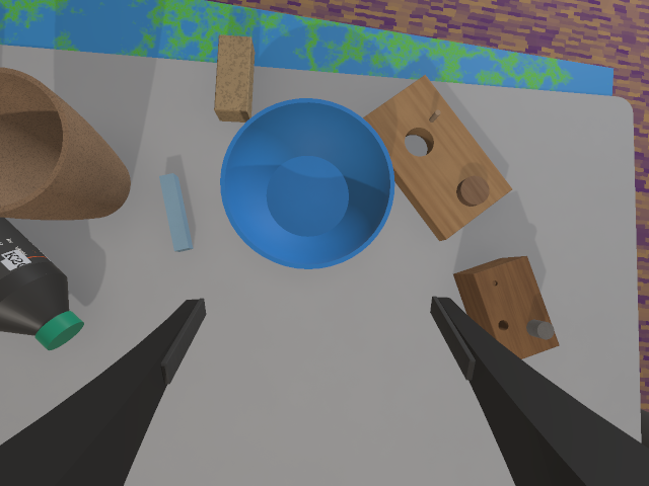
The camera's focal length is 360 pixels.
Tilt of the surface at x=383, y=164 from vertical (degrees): 11
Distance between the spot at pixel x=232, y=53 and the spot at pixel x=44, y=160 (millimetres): 187
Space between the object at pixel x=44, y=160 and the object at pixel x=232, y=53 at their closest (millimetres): 91
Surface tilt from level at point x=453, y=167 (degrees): 0
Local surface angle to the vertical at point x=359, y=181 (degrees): 43
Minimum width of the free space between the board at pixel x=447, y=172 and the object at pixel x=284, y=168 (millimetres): 21
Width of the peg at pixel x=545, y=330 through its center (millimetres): 14
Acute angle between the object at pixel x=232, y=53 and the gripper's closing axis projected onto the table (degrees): 88
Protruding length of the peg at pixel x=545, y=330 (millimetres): 14
